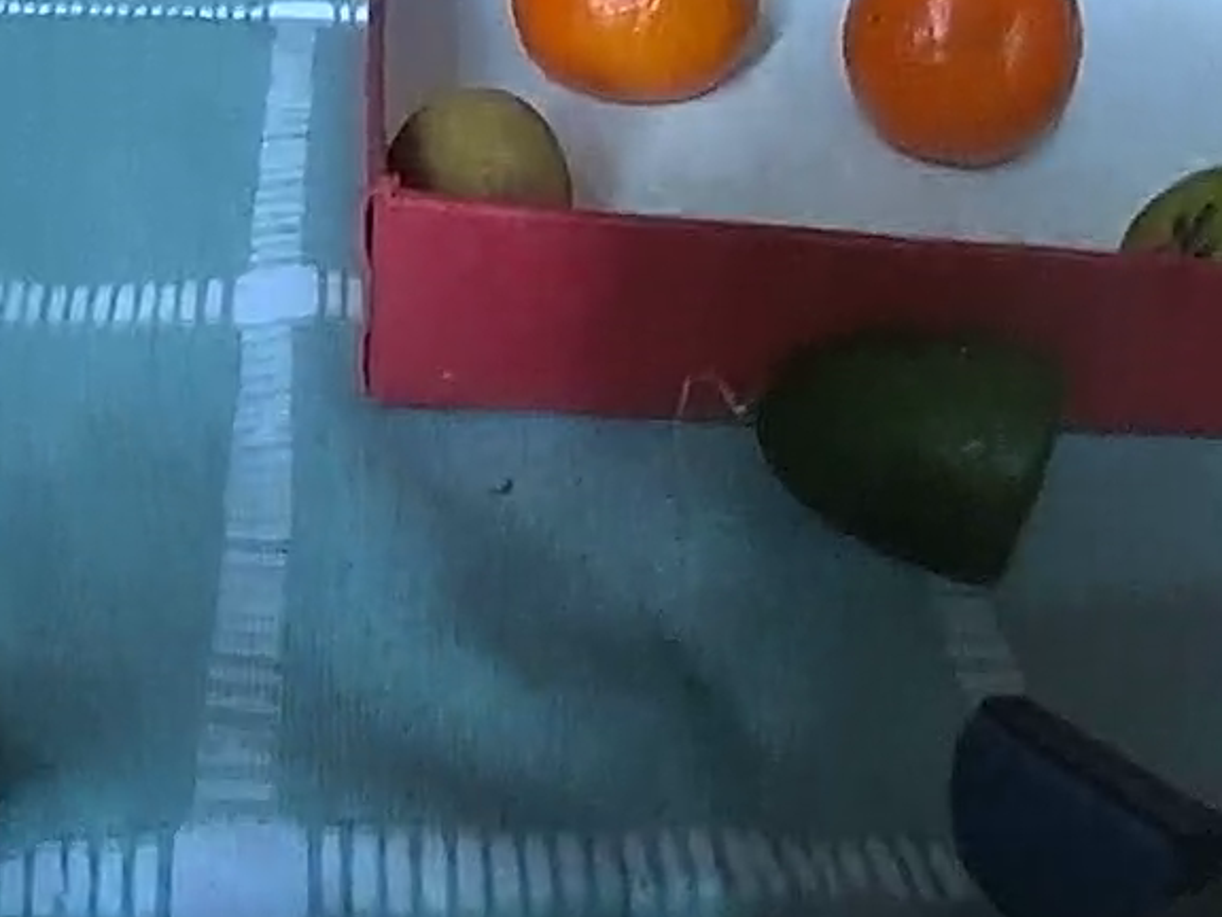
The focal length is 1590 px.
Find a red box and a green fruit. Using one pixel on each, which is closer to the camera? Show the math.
Red box: pixel (1116, 340), depth ≈ 20.4 cm
Green fruit: pixel (915, 446), depth ≈ 17.9 cm
Compare the depths: 17.9 < 20.4
Closer: green fruit
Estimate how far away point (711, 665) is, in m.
0.18
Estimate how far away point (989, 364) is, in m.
0.19
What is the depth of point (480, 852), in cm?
15.4
